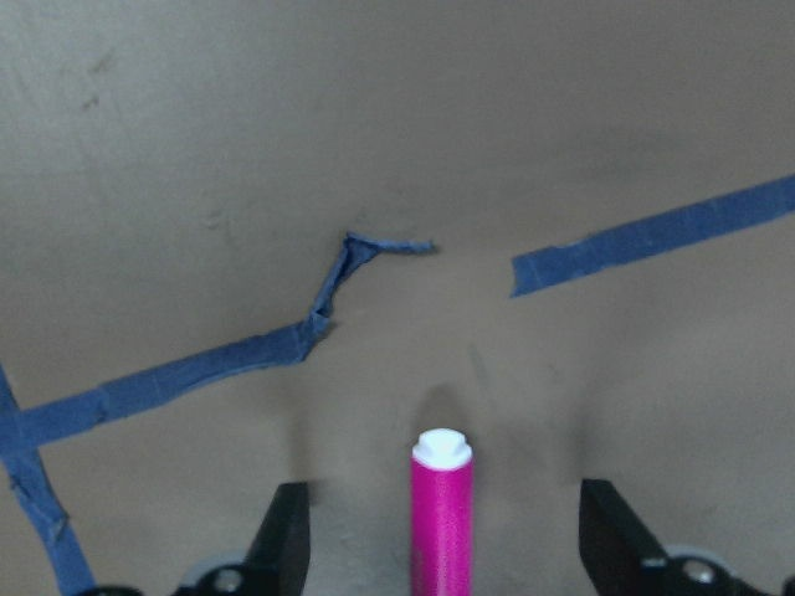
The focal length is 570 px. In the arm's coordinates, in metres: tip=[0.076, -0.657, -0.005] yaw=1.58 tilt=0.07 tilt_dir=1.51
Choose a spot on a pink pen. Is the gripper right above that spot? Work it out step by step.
Pink pen: pixel (441, 520)
Going straight down, the gripper lands at: (443, 509)
Error right in the image ≈ -0.002 m
Error up in the image ≈ 0.004 m
Image right, in the arm's axes = (cos(yaw), sin(yaw)) = (cos(1.58), sin(1.58)) = (-0.009, 1.000)
Image up, in the arm's axes = (-sin(yaw), cos(yaw)) = (-1.000, -0.009)
Move = error right · image right + error up · image up = -0.002 · (-0.009, 1.000) + 0.004 · (-1.000, -0.009) = (-0.004, -0.002) m
New position = tip + move = (0.076, -0.657) + (-0.004, -0.002) = (0.072, -0.659) m
Length of the move = √((-0.004)² + (-0.002)²) = 0.004 m
Lined up (within 0.02 m)? 0.004 < 0.02, so yes
